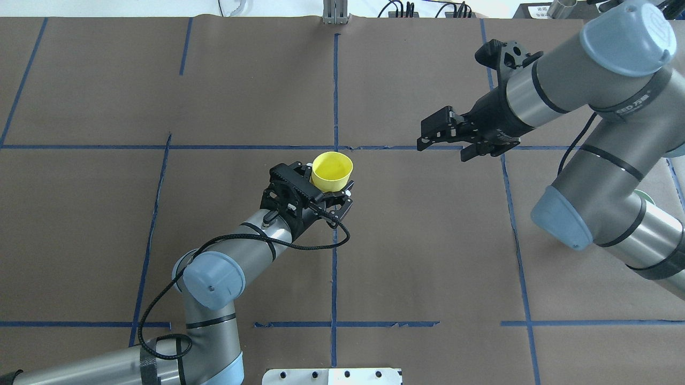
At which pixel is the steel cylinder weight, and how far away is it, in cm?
(558, 9), 107.7 cm
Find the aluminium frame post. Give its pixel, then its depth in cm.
(335, 12), 99.2 cm
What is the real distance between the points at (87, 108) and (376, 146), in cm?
72.3
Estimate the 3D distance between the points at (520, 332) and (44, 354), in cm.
94.3
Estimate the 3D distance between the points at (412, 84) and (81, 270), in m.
0.874
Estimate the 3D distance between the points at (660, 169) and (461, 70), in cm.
52.3
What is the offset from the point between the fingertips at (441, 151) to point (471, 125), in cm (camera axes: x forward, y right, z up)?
-10.5, 1.6, 2.4
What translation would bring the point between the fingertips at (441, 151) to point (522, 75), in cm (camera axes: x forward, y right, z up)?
-18.2, 5.1, 7.3
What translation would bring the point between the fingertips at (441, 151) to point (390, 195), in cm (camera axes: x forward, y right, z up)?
21.7, -6.0, -7.8
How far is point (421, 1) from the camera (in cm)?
120.3
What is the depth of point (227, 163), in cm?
88.4
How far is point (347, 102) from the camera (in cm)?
94.5
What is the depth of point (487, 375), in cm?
72.6
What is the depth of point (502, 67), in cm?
49.6
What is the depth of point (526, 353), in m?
0.739
